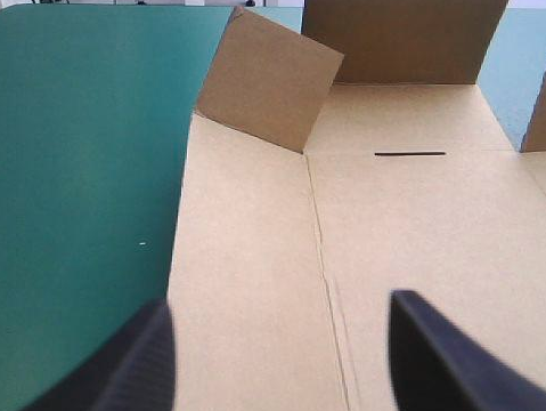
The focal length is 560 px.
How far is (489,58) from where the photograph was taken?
2.032 ft

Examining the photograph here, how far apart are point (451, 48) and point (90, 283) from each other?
378 mm

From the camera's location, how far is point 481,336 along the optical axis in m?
0.342

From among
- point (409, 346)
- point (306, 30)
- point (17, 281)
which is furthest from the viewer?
point (306, 30)

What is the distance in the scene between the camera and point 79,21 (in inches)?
25.49

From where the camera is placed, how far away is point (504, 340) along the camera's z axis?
1.117ft

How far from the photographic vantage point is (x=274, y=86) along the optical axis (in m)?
0.435

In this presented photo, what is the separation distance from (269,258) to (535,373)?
6.71 inches

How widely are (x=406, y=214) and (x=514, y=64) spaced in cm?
29.7

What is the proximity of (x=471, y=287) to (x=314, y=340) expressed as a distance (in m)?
0.114

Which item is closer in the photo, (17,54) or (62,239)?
(62,239)

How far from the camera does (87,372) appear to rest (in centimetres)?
8.8

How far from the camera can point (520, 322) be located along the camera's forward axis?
1.153ft

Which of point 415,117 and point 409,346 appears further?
point 415,117

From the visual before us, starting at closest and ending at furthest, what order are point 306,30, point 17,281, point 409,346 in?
1. point 409,346
2. point 17,281
3. point 306,30

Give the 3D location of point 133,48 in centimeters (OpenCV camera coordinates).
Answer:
(-14.9, -16.9, 60.4)

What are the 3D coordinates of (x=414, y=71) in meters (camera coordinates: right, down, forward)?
(0.137, -0.130, 0.544)

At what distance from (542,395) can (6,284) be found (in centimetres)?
34.2

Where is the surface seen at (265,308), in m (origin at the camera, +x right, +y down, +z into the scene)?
(-0.005, 0.062, 0.343)

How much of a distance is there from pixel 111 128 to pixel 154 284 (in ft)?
0.606

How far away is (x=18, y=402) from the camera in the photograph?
29.7 cm

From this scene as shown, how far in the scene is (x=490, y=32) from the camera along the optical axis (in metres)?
0.507

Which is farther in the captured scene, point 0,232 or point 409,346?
point 0,232
